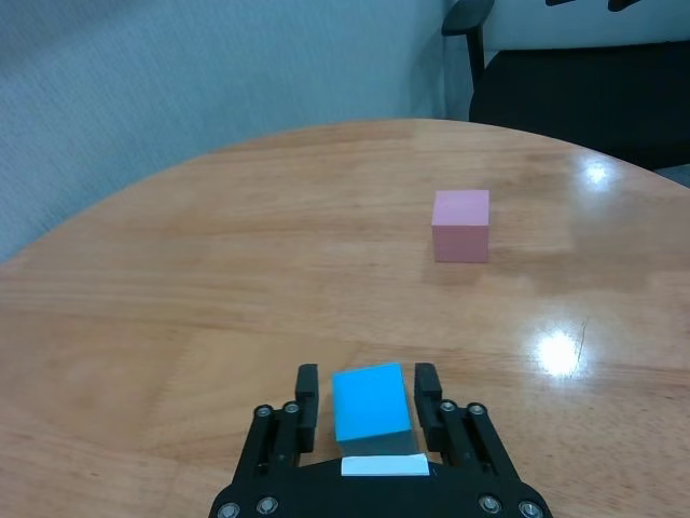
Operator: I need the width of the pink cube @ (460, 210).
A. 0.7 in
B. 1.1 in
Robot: B
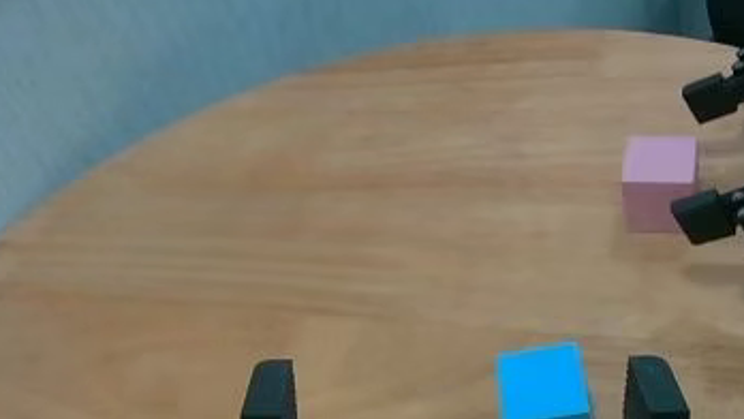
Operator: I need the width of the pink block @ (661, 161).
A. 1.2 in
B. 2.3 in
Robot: A
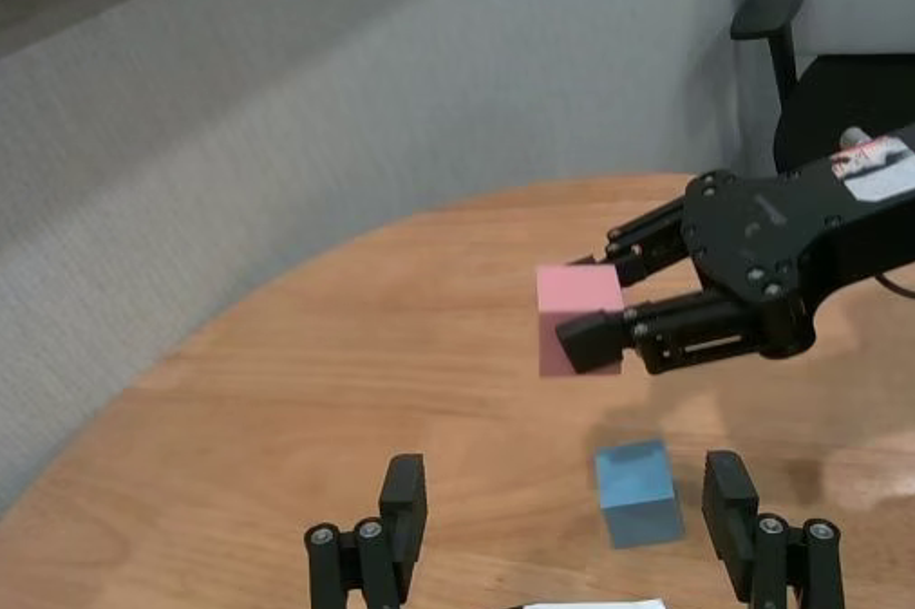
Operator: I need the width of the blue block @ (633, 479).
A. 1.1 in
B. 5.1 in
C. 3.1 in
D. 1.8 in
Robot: A
